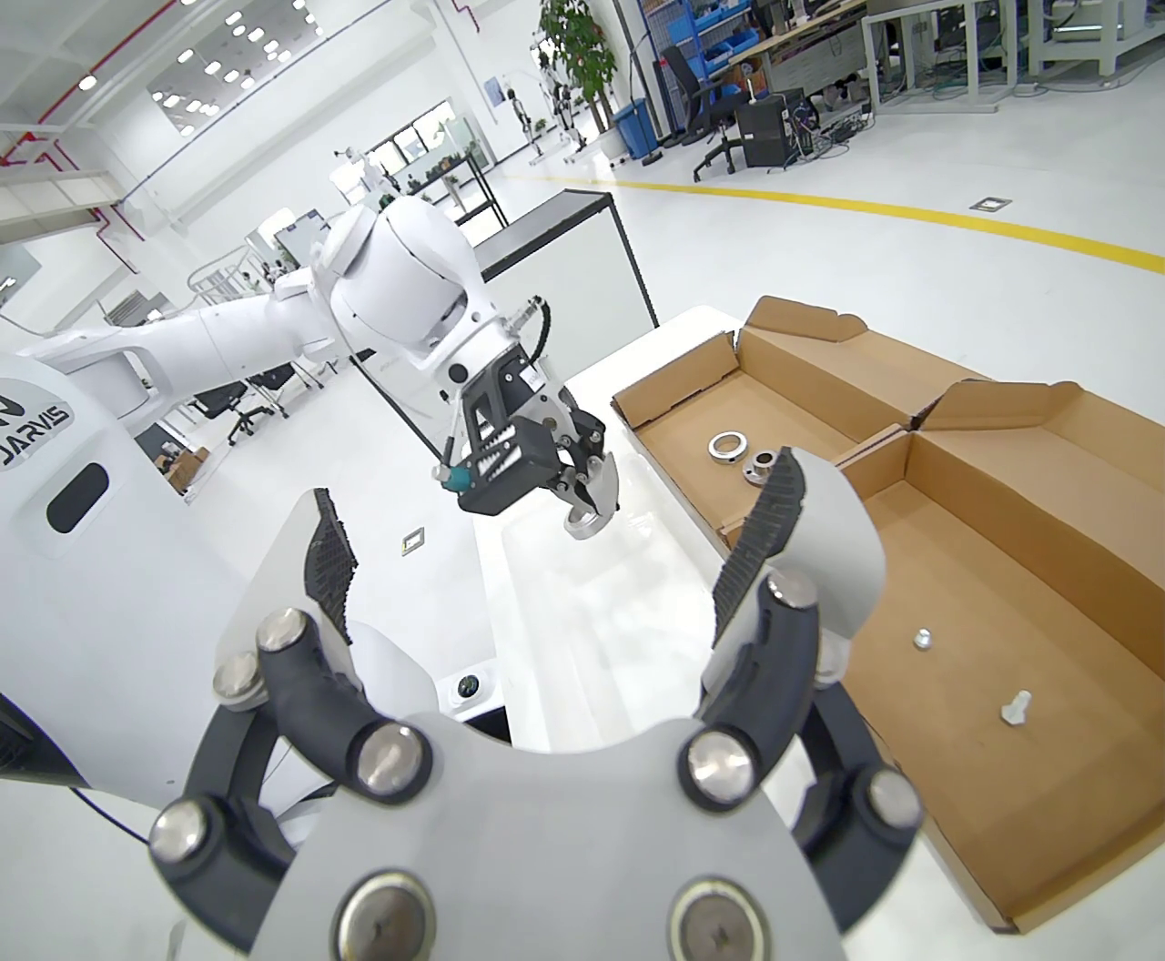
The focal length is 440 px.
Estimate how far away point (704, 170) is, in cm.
364.1
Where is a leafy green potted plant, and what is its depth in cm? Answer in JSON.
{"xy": [583, 45], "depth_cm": 423.1}
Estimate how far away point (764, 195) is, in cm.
280.0
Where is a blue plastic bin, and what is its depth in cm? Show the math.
Location: (636, 122)
Edges: (627, 106), (648, 153)
Span in pixels = √((648 − 627)² + (153 − 106)²) = 51 px
True span ≈ 47.8 cm
Distance from the camera = focal length × true span / span in pixels = 440 × 47.8 / 51 = 412.4 cm
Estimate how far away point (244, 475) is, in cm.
354.6
